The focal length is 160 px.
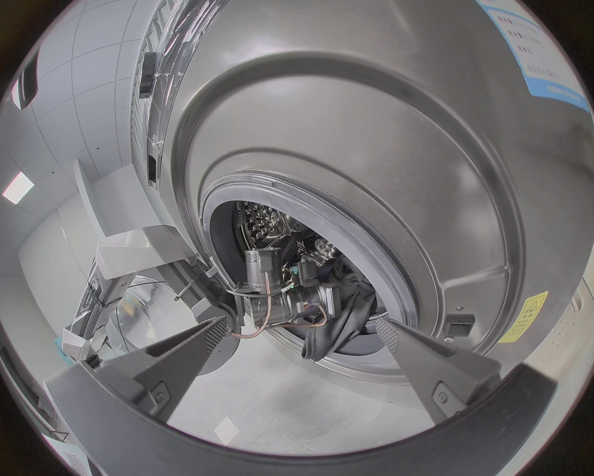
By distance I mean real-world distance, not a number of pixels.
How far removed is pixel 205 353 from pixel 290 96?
0.457ft

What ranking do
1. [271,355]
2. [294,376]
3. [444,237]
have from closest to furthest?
[444,237], [294,376], [271,355]

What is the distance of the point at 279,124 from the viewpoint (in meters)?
0.073

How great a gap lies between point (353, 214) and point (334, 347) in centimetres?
24.8

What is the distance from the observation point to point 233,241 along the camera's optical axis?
11.50 inches

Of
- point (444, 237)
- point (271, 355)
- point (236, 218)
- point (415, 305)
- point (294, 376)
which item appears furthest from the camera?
point (271, 355)

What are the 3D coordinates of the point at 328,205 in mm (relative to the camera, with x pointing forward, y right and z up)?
(88, 17, 18)

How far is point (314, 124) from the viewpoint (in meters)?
0.064

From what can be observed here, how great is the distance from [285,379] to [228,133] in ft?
2.429

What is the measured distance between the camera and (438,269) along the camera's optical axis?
0.068 metres

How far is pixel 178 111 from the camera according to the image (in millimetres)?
98

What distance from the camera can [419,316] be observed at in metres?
0.091

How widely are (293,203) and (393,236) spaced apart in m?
0.061

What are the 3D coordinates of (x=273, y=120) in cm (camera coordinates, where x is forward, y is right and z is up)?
(7.3, -1.3, 6.2)

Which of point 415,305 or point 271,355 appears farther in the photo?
point 271,355

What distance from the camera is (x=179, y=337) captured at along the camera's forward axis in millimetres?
61

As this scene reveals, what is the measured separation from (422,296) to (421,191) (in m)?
0.069

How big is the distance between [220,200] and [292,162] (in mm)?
95

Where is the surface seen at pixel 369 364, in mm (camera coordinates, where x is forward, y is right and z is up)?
(181, 104, -182)

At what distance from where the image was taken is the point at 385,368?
17.5cm

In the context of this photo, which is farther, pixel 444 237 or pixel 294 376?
pixel 294 376

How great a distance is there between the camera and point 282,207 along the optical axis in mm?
106

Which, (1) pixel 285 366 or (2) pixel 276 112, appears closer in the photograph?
(2) pixel 276 112
